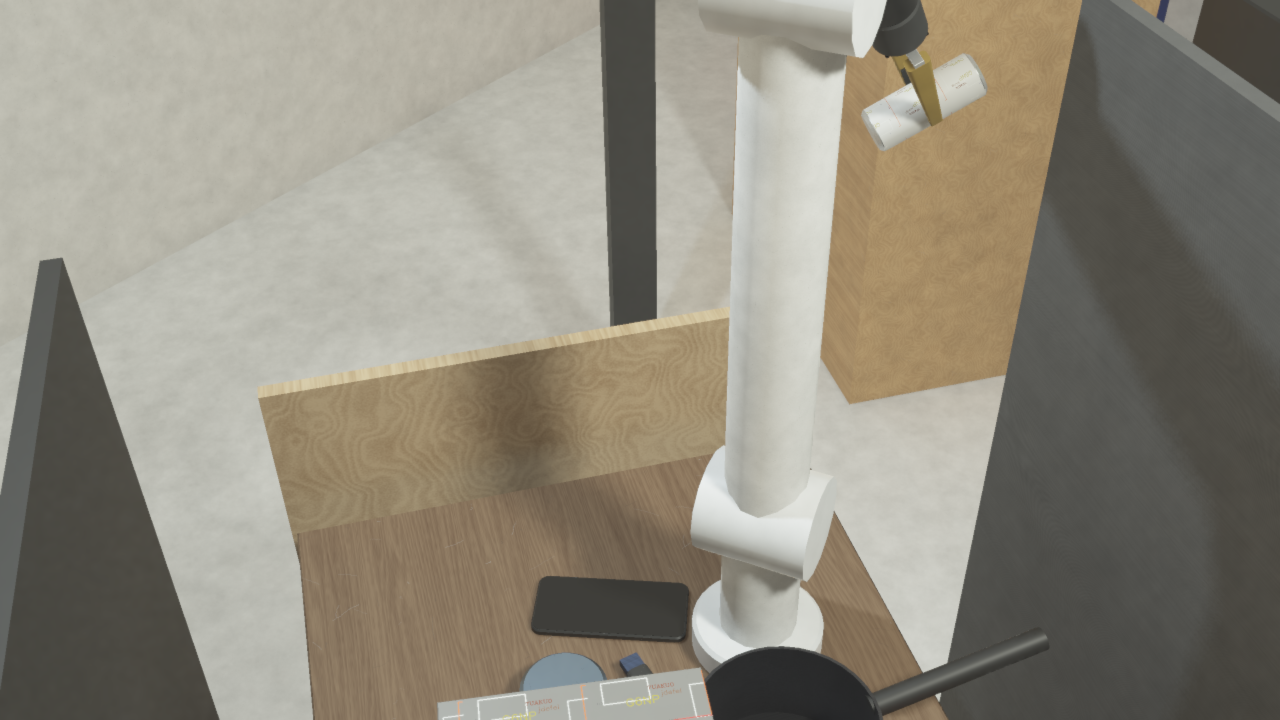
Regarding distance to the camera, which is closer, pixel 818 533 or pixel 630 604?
pixel 818 533

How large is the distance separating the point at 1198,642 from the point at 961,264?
1.557 metres

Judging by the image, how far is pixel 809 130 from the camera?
937mm

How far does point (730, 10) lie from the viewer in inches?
34.91

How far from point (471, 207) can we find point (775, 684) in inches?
102.39

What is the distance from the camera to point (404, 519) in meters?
1.485

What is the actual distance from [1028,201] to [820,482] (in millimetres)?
1745

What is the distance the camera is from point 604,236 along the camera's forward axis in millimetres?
3536

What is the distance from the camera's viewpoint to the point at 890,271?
2.760m

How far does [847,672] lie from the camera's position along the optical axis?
1.191 m

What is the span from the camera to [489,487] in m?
1.563

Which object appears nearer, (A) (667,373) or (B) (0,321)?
(A) (667,373)

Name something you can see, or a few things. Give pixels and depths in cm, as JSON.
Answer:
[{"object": "can", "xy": [909, 111], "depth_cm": 145.4}]

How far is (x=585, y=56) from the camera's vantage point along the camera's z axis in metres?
4.422

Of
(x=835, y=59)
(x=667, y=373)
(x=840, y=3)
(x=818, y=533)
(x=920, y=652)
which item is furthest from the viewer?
(x=920, y=652)

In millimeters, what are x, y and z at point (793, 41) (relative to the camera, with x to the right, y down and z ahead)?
(105, -217, 893)

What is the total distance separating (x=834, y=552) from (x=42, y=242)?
96.44 inches

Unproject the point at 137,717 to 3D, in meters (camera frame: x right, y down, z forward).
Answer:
(-0.455, 0.324, 1.186)
